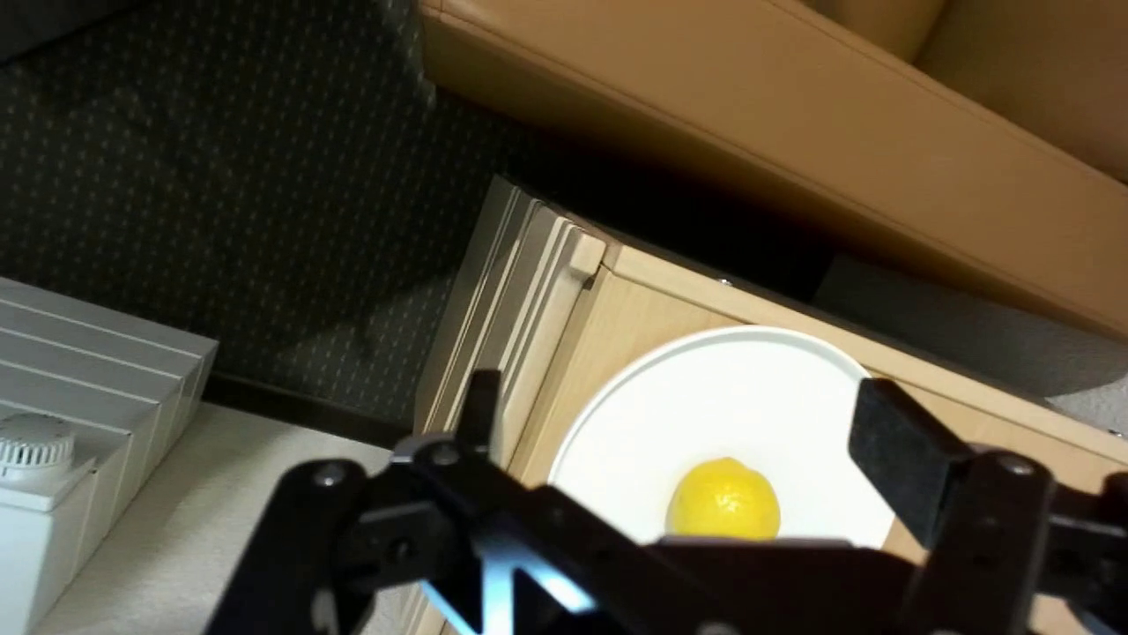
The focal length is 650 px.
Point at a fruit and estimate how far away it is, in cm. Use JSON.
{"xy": [723, 505], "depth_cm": 43.8}
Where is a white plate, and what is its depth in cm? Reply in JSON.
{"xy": [742, 393], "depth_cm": 45.2}
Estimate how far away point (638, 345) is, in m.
0.42
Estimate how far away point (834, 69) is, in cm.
41.8
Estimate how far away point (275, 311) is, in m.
1.10
